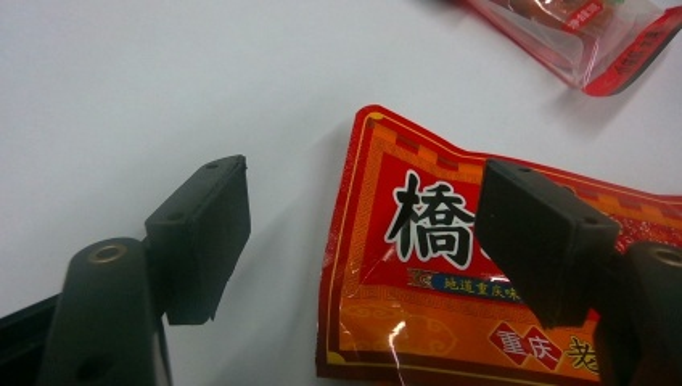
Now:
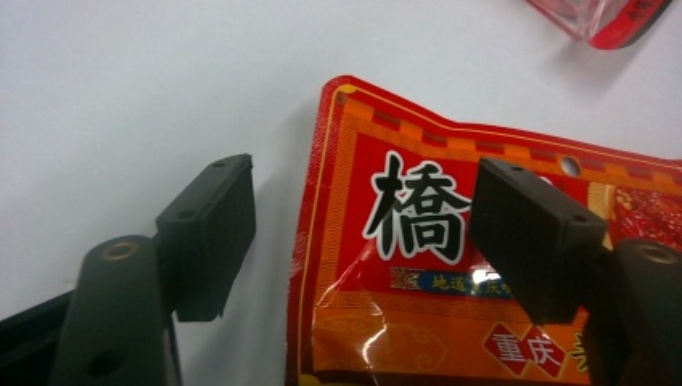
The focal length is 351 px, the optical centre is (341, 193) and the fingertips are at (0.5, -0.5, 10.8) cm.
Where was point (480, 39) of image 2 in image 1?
[487, 83]
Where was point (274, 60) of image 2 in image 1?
[311, 90]
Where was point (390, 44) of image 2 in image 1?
[410, 83]
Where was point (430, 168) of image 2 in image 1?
[443, 187]
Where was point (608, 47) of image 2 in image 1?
[600, 95]
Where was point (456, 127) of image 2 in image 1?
[466, 155]
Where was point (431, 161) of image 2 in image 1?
[444, 181]
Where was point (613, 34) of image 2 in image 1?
[604, 84]
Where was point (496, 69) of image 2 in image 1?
[501, 109]
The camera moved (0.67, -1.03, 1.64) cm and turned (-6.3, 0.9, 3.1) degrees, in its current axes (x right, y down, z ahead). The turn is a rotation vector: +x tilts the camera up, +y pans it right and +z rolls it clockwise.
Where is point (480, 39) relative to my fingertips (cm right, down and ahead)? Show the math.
Match in image 1: (487, 83)
Lens distortion: small
With the camera's turn undone = (487, 83) rotated by (6.3, -0.9, -3.1) degrees = (479, 32)
Parallax in y = 32 − 39 = -7 px, too small to triangulate
Depth by eye ≈ 14.3 cm
Right of the camera = (x − centre x) × depth ÷ focal length = (480 − 341) × 14.3 ÷ 351 = 5.7 cm
Down from the camera = (y − centre y) × depth ÷ focal length = (39 − 193) × 14.3 ÷ 351 = -6.3 cm
From the fingertips = (right, down, depth) − fingertips = (5.7, -6.3, 14.3) − (0.5, -0.5, 10.8) = (5.2, -5.8, 3.5) cm
Between the fingers? no
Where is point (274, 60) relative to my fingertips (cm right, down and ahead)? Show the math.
Match in image 1: (311, 90)
Lens distortion: small
With the camera's turn undone = (311, 90) rotated by (6.3, -0.9, -3.1) degrees = (297, 48)
Parallax in x = 297 − 274 = 23 px
Pixels from centre = 297 − 341 = -44 px
Depth = (focal length × move right − pixels from centre × move ahead) ÷ parallax = (351 × 0.67 − (-44) × 1.64) ÷ 23 = (235.17 − (-72.16)) ÷ 23 = 307.33 ÷ 23 = 13.4 cm
Right of the camera = (x − centre x) × depth ÷ focal length = (274 − 341) × 13.4 ÷ 351 = -2.6 cm
Down from the camera = (y − centre y) × depth ÷ focal length = (60 − 193) × 13.4 ÷ 351 = -5.1 cm
From the fingertips = (right, down, depth) − fingertips = (-2.6, -5.1, 13.4) − (0.5, -0.5, 10.8) = (-3.1, -4.6, 2.6) cm
Between the fingers? no
